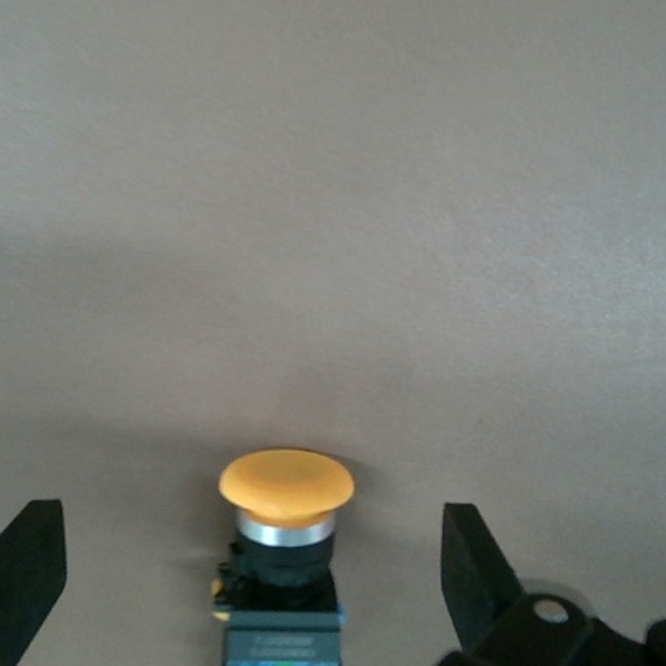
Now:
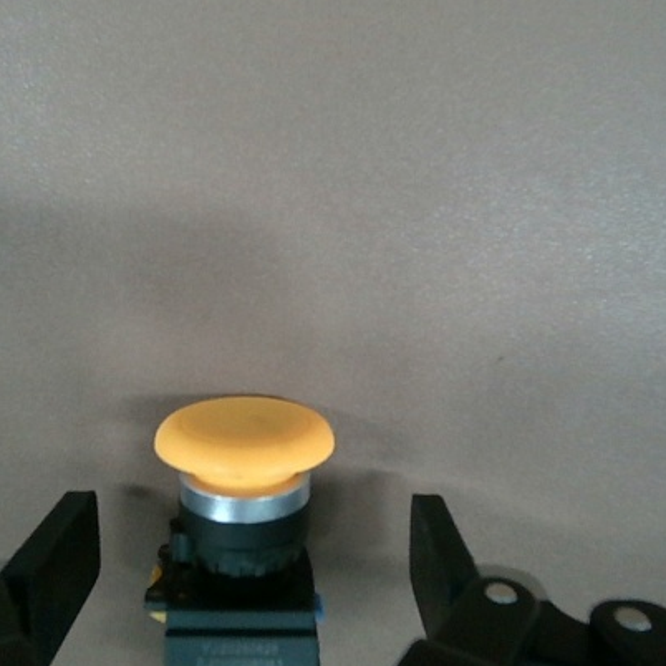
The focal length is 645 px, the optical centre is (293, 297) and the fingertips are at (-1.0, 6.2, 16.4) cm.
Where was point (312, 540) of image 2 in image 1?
[335, 559]
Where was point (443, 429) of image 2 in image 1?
[436, 475]
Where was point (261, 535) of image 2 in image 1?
[300, 555]
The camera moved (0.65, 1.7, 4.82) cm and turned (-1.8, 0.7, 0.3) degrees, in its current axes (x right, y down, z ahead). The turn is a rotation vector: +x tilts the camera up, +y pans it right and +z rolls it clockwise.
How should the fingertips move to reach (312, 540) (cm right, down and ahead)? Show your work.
Same point in image 1: (335, 559)
Lens distortion: small
Without the rotation = (335, 559) rotated by (1.8, -0.7, -0.3) degrees = (328, 535)
Parallax in x = 328 - 312 = 16 px
Pixels from centre = 328 - 293 = 35 px
Depth = (focal length × move right - pixels from centre × move ahead) / parallax = (645 × 0.65 - 35 × 4.82) / 16 = (419.25 - 168.7) / 16 = 250.55 / 16 = 15.7 cm
Right of the camera = (x - centre x) × depth / focal length = (312 - 293) × 15.7 / 645 = 0.5 cm
Down from the camera = (y - centre y) × depth / focal length = (540 - 297) × 15.7 / 645 = 5.9 cm
Offset = (right, down, depth) - fingertips = (0.5, 5.9, 15.7) - (-1.0, 6.2, 16.4) = (1.5, -0.3, -0.7) cm
Is that point where the fingertips would close? yes
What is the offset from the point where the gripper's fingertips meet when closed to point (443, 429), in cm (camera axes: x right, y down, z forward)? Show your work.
Same point in image 1: (436, 475)
Lens distortion: small
Without the rotation = (436, 475) rotated by (1.8, -0.7, -0.3) degrees = (428, 452)
Parallax in y = 452 - 429 = 23 px
Pixels from centre = 452 - 297 = 155 px
Depth = (focal length × move down - pixels from centre × move ahead) / parallax = (645 × 1.7 - 155 × 4.82) / 23 = (1096.5 - 747.1) / 23 = 349.4 / 23 = 15.2 cm
Right of the camera = (x - centre x) × depth / focal length = (443 - 293) × 15.2 / 645 = 3.5 cm
Down from the camera = (y - centre y) × depth / focal length = (429 - 297) × 15.2 / 645 = 3.1 cm
Offset = (right, down, depth) - fingertips = (3.5, 3.1, 15.2) - (-1.0, 6.2, 16.4) = (4.5, -3.1, -1.2) cm
Is that point where the fingertips would close? no
